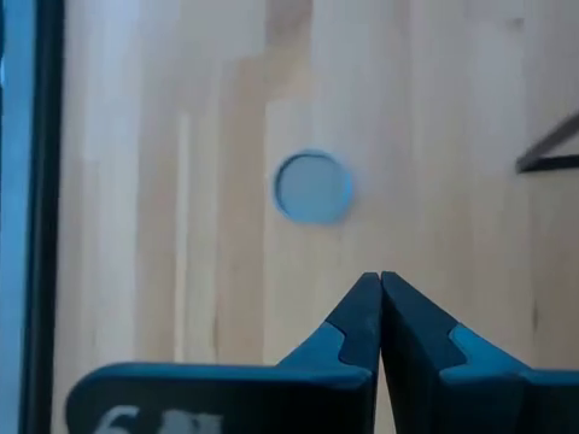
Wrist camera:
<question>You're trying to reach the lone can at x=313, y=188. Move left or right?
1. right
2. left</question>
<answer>2. left</answer>
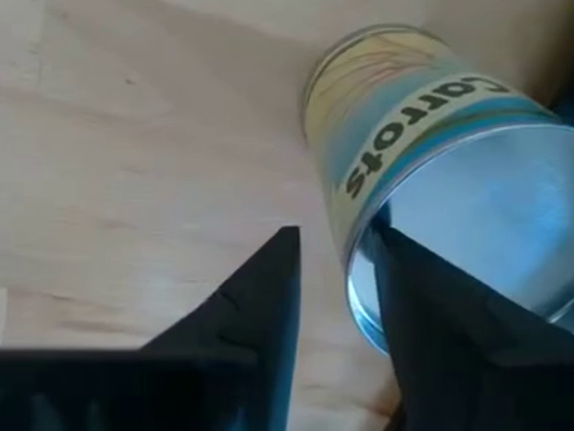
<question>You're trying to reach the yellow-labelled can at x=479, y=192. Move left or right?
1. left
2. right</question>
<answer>2. right</answer>
